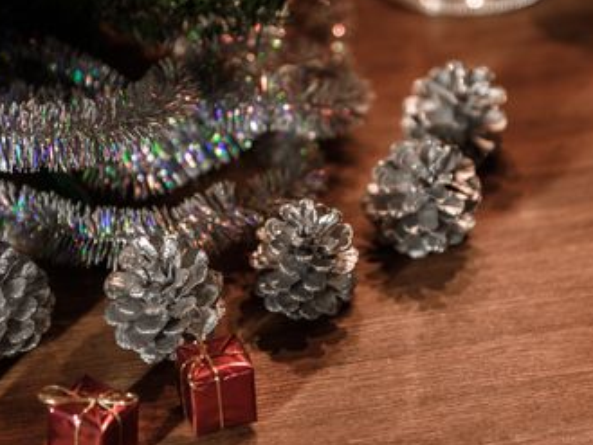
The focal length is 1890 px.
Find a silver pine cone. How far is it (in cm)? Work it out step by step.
Location: (163, 296)
Edges: (141, 357), (181, 240)
Size in pixels = √((181 - 141)² + (357 - 240)²) = 124 px
Actual size ≈ 4.7 cm
Depth = focal length · actual size / size in pixels = 1890 · 4.7 / 124 = 71.6 cm
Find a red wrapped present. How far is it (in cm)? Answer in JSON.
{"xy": [91, 427], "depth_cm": 68.4}
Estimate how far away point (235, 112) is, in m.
0.796
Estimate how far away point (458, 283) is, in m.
0.781
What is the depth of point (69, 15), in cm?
80.9
